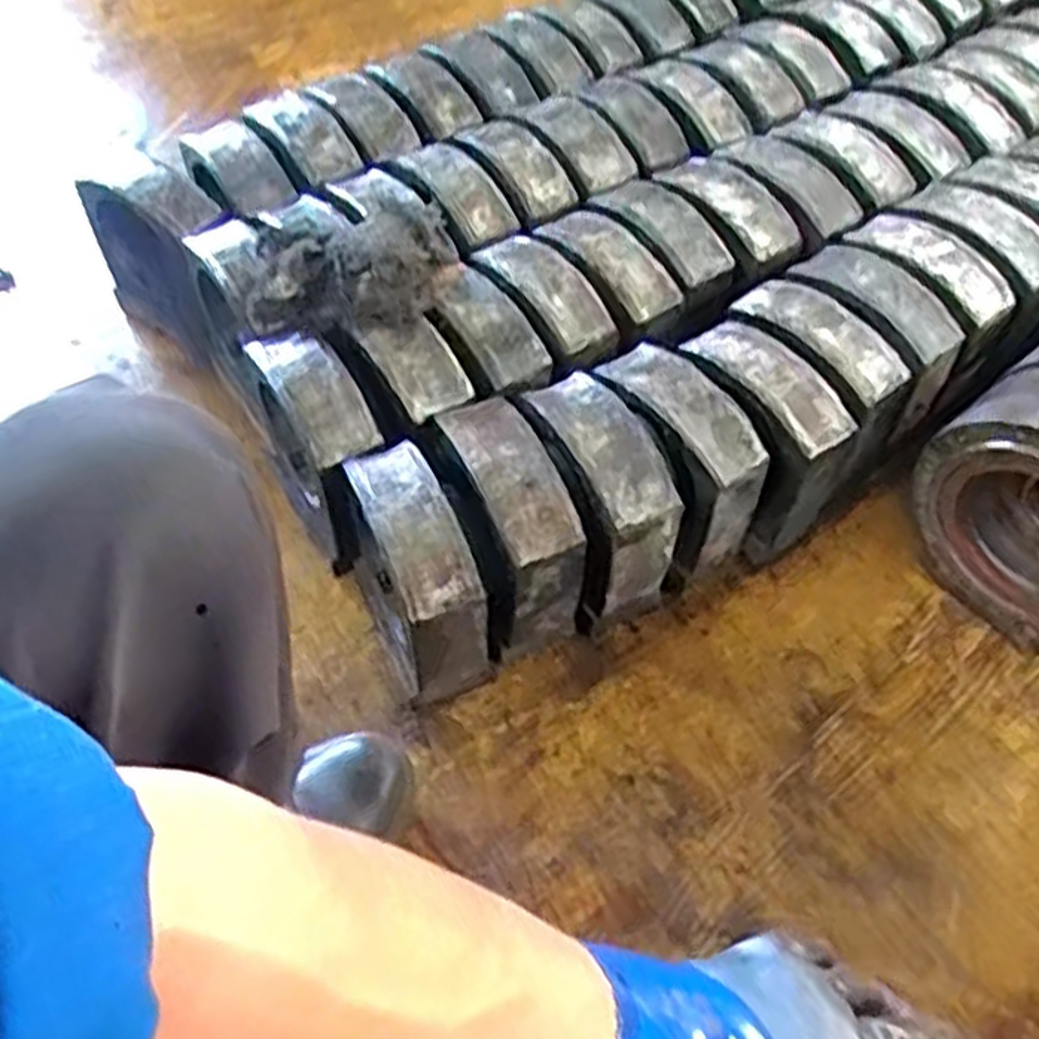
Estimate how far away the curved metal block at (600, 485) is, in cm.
83.1
